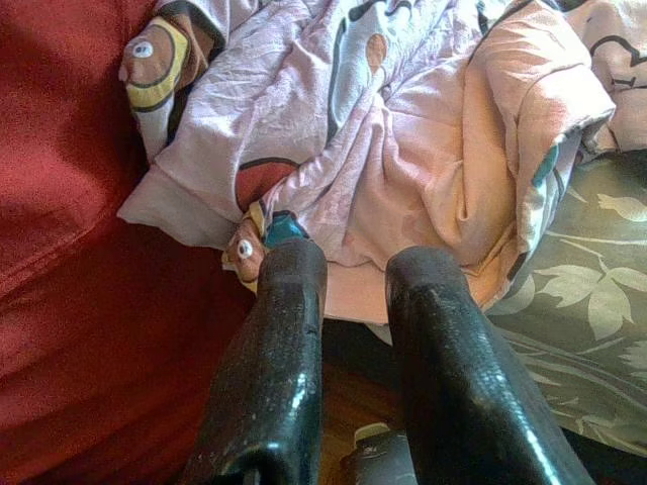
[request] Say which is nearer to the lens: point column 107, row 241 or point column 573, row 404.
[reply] Point column 107, row 241
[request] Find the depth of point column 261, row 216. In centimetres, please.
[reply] Around 30.3cm
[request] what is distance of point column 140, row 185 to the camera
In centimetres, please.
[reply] Around 28.1cm
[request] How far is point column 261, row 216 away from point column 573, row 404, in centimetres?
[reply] Around 36.6cm
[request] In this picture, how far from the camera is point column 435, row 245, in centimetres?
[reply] Around 29.4cm
